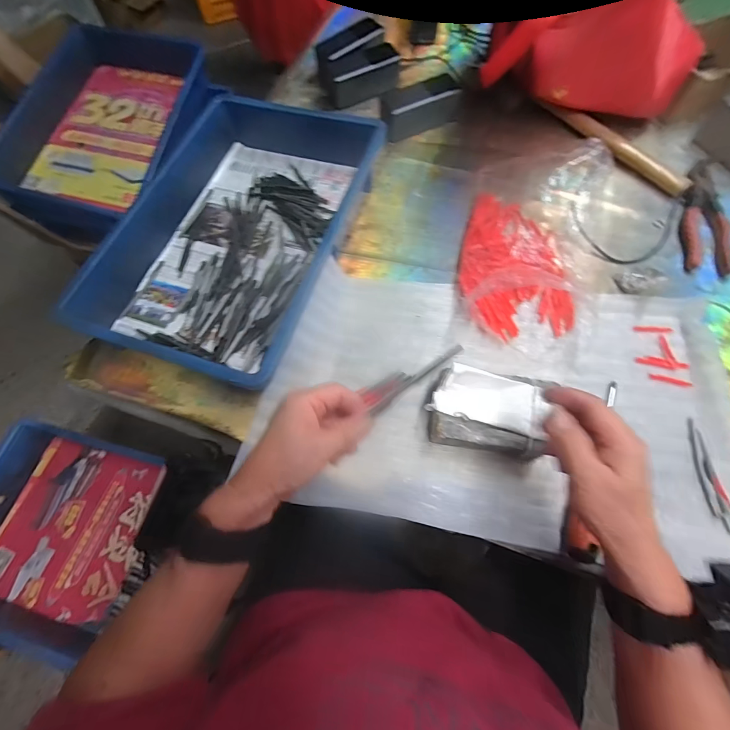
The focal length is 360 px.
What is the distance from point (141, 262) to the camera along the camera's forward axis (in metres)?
0.508

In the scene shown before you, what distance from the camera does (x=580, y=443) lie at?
0.834 ft

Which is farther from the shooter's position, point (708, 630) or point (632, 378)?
point (632, 378)

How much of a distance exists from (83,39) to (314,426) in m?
0.984

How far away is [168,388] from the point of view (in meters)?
0.453

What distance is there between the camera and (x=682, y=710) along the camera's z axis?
0.216 metres

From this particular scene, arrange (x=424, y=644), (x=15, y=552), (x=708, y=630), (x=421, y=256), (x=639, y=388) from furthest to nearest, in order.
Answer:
1. (x=15, y=552)
2. (x=421, y=256)
3. (x=639, y=388)
4. (x=424, y=644)
5. (x=708, y=630)

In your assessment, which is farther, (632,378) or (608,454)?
(632,378)

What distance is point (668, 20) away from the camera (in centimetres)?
52.3

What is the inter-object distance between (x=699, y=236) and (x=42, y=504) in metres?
1.109

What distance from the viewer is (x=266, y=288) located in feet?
1.613

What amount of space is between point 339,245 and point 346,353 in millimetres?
177

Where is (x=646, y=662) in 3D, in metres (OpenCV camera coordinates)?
(0.186, 0.197, 0.234)

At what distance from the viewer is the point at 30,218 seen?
660 millimetres

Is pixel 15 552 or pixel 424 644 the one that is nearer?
pixel 424 644

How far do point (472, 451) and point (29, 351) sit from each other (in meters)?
1.673

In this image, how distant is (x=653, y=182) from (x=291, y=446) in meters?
0.655

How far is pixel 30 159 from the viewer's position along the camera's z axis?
68.8 cm

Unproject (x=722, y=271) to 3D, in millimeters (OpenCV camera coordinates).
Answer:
(475, -124, 482)

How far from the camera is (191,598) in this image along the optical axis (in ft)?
0.780

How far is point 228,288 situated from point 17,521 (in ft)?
1.840

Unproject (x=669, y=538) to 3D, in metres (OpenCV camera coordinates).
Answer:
(0.292, 0.167, 0.342)

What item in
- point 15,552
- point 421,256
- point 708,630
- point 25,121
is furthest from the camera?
point 25,121
